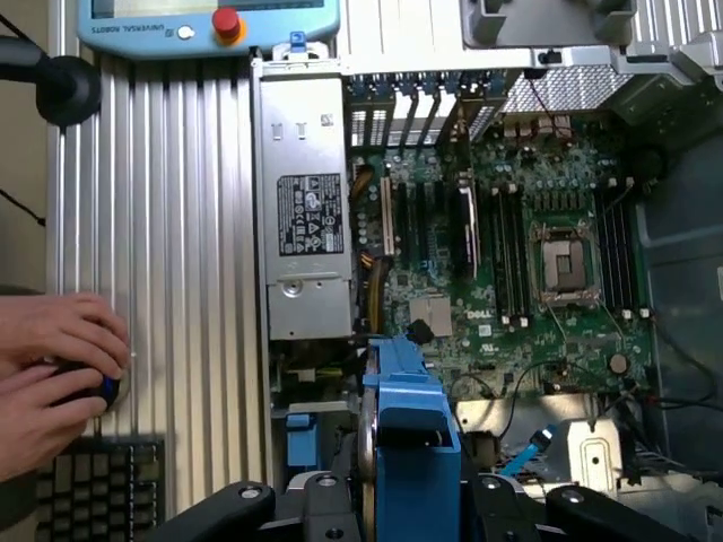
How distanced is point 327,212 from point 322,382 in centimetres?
16.2

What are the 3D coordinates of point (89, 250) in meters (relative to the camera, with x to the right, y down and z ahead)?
(-0.316, -0.031, 0.514)

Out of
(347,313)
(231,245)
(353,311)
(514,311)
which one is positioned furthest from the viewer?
(231,245)

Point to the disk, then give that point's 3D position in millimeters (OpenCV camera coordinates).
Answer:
[409, 419], at (13, 38, 118)

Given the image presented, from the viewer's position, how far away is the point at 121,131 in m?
0.528

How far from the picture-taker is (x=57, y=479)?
456mm

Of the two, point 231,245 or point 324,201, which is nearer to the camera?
point 324,201

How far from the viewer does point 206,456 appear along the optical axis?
495 millimetres

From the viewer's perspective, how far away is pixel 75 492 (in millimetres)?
454

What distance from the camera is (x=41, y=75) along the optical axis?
1.554ft

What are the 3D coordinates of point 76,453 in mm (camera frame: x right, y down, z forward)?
(-299, 186, 462)

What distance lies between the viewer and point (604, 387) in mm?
491

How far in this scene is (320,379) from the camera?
1.355 feet

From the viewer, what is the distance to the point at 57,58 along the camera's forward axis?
52.1cm

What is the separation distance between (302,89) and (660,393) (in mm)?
485

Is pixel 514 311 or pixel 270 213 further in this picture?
pixel 514 311

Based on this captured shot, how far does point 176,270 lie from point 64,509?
0.889 feet

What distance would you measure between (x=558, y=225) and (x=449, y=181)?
135 millimetres
